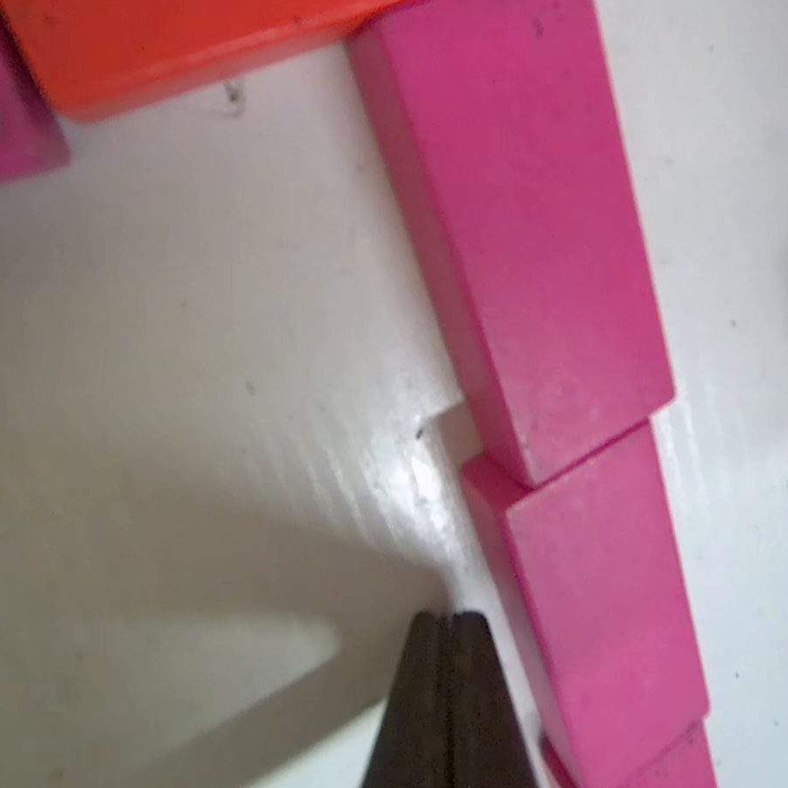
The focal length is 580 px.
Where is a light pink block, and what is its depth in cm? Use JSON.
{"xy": [480, 66], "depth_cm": 6.9}
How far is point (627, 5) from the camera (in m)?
0.087
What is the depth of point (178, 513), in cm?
7.7
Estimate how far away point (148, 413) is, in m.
0.073
